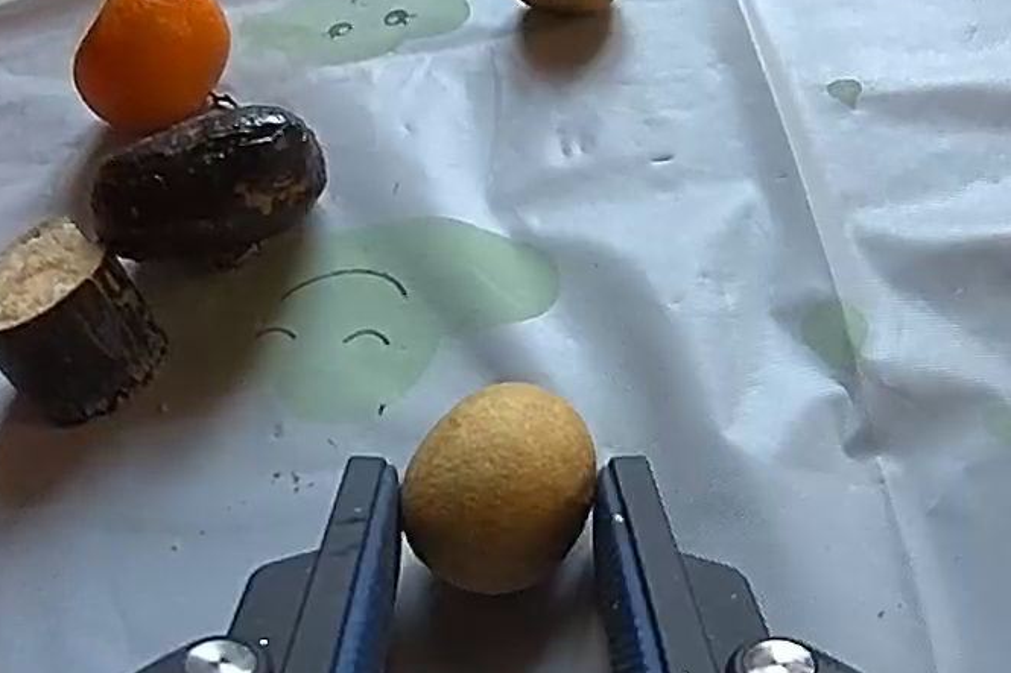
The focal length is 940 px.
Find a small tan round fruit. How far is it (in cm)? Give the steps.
Position in the image: (497, 508)
Endpoints: (438, 581), (561, 398)
Span in pixels = sqrt((561 - 438)**2 + (581 - 398)**2) = 220 px
Real span ~ 2.8 cm
Distance = focal length * real span / span in pixels = 940 * 2.8 / 220 = 12.0 cm
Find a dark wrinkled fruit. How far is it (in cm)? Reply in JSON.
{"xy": [209, 181], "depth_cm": 15.5}
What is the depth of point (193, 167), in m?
0.155
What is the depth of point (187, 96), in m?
0.211
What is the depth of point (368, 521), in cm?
10.4
